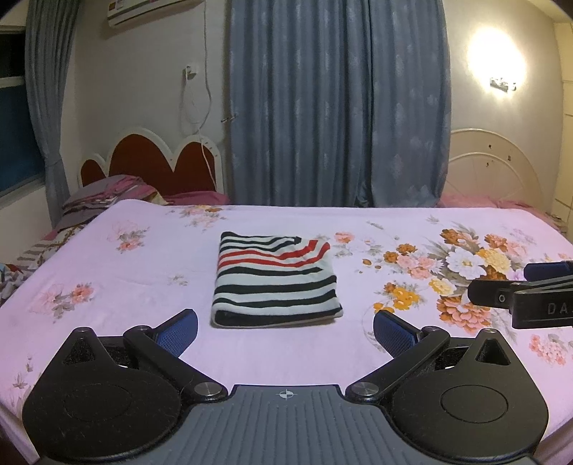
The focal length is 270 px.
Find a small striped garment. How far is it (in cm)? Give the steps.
Pixel: (275, 282)
Edge pixels: (215, 279), (336, 283)
Size in pixels = √((336 − 215)² + (283 − 279)²) = 121 px
Physical size ≈ 21.6 cm
Distance from the camera = focal length × physical size / size in pixels = 270 × 21.6 / 121 = 48.2 cm
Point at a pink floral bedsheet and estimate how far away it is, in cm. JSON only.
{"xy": [125, 286], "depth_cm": 49.8}
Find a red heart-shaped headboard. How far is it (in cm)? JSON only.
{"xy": [157, 161], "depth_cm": 184.0}
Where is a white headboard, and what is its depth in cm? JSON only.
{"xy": [494, 167], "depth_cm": 171.9}
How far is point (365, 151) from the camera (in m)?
1.75
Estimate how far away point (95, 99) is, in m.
1.62
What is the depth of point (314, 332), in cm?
41.1
